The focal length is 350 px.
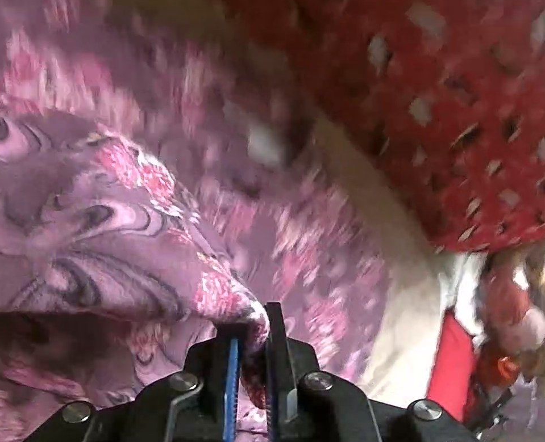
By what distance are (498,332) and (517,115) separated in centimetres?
66.0

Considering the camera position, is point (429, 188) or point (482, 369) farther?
point (482, 369)

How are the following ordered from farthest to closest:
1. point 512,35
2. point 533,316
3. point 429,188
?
point 533,316
point 429,188
point 512,35

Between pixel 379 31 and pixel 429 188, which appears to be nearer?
pixel 379 31

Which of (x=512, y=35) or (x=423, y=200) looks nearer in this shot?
(x=512, y=35)

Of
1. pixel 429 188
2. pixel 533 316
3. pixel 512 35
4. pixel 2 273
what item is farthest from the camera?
pixel 533 316

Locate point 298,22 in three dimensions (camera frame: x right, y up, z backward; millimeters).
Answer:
(24, 175, -271)

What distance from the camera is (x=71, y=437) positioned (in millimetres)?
48

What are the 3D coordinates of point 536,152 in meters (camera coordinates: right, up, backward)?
(0.278, 0.073, -0.284)

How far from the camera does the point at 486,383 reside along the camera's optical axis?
725 mm

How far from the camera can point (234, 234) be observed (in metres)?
0.20

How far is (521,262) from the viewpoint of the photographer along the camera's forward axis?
0.70 metres

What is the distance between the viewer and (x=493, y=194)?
366mm

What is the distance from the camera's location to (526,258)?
0.70 m

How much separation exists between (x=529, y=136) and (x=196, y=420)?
1.209ft

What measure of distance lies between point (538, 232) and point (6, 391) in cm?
57.2

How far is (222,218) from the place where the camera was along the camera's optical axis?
20.0 cm

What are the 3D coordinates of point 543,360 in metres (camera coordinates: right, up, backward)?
(0.714, -0.361, -0.651)

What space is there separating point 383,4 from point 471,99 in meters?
0.12

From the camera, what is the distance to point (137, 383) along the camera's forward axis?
15.5 centimetres

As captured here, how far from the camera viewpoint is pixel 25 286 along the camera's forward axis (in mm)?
82

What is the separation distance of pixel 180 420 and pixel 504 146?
372 mm

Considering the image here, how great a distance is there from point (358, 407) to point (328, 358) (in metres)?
0.20
